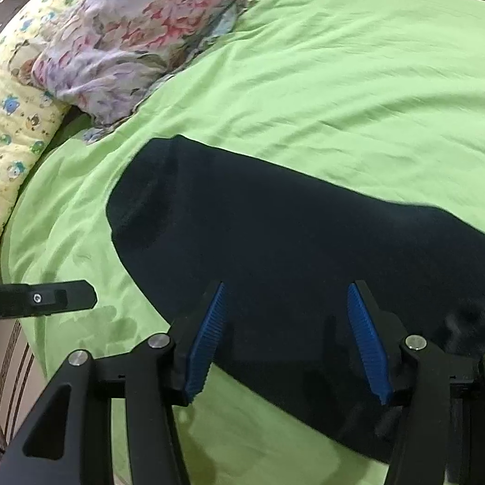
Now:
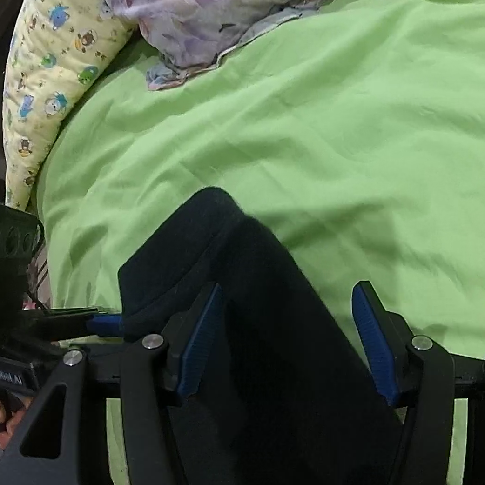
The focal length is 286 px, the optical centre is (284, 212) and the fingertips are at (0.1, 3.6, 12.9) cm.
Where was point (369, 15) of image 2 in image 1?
[212, 59]
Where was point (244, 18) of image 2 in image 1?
[144, 84]
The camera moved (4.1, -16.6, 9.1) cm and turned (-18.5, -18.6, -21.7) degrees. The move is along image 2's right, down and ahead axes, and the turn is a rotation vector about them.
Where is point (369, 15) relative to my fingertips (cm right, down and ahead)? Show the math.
Match in image 1: (212, 59)
Lens distortion: too large to triangulate
Depth ~ 16.4 cm
Right of the camera ~ 6.2 cm
Down from the camera ~ -14.3 cm
From the fingertips = (right, down, depth) - fingertips = (6.2, -14.3, 16.4) - (0.1, 3.6, 12.9) = (6.1, -17.9, 3.5) cm
Between the fingers? no
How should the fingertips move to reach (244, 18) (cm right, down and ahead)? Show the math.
Match in image 1: (144, 84)
Lens distortion: too large to triangulate
Depth ~ 21.0 cm
Right of the camera ~ -3.6 cm
Down from the camera ~ -17.3 cm
From the fingertips = (right, down, depth) - fingertips = (-3.6, -17.3, 21.0) - (0.1, 3.6, 12.9) = (-3.7, -20.9, 8.1) cm
Between the fingers? no
